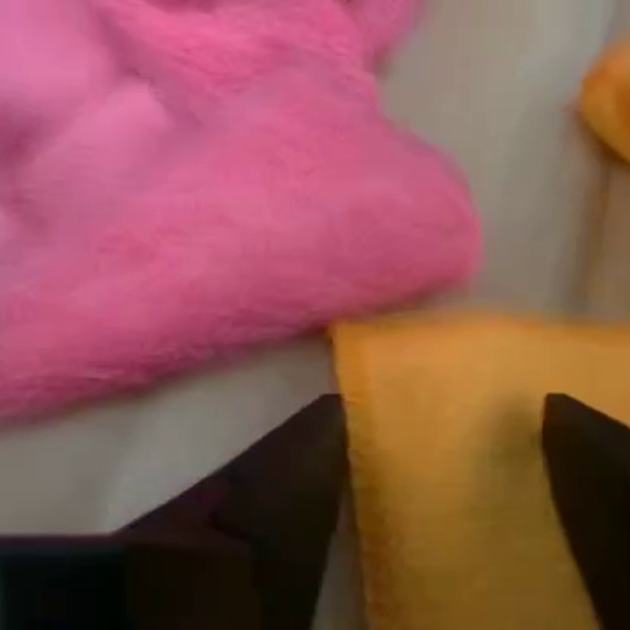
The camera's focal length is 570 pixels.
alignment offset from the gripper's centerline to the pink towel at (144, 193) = Left by 6.1 cm; up by 3.9 cm
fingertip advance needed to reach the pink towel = 1.7 cm
